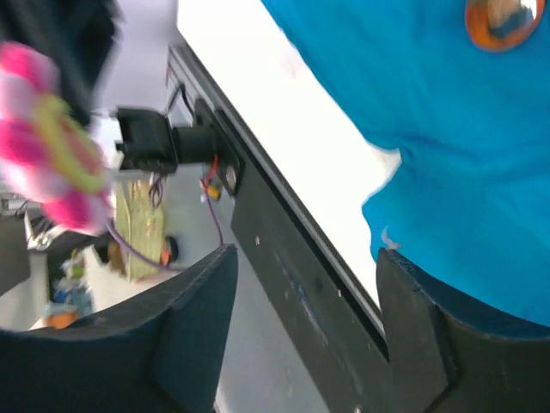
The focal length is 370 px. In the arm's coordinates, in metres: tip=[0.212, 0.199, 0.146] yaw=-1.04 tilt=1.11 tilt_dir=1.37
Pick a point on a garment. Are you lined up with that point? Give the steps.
Garment: at (527, 206)
Spot straight below the gripper: (497, 207)
Error right in the image ≈ 0.018 m
Error up in the image ≈ 0.005 m
Image right, in the arm's axes = (cos(yaw), sin(yaw)) = (cos(-1.04), sin(-1.04)) = (0.506, -0.862)
Image up, in the arm's axes = (-sin(yaw), cos(yaw)) = (0.862, 0.506)
Move = error right · image right + error up · image up = 0.018 · (0.506, -0.862) + 0.005 · (0.862, 0.506) = (0.013, -0.013) m
Target = tip + move = (0.212, 0.199) + (0.013, -0.013) = (0.225, 0.186) m
Length of the move = √(0.013² + (-0.013)²) = 0.018 m
Lined up (within 0.02 m)? 0.018 < 0.02, so yes
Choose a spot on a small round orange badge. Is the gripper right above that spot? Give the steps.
Small round orange badge: at (502, 21)
Spot straight below the gripper: (497, 207)
Error right in the image ≈ -0.008 m
Error up in the image ≈ 0.105 m
Image right, in the arm's axes = (cos(yaw), sin(yaw)) = (cos(-1.04), sin(-1.04)) = (0.506, -0.862)
Image up, in the arm's axes = (-sin(yaw), cos(yaw)) = (0.862, 0.506)
Move = error right · image right + error up · image up = -0.008 · (0.506, -0.862) + 0.105 · (0.862, 0.506) = (0.086, 0.060) m
Target = tip + move = (0.212, 0.199) + (0.086, 0.060) = (0.298, 0.259) m
Length of the move = √(0.086² + 0.060²) = 0.105 m
Lined up (within 0.02 m)? 0.105 ≥ 0.02, so no
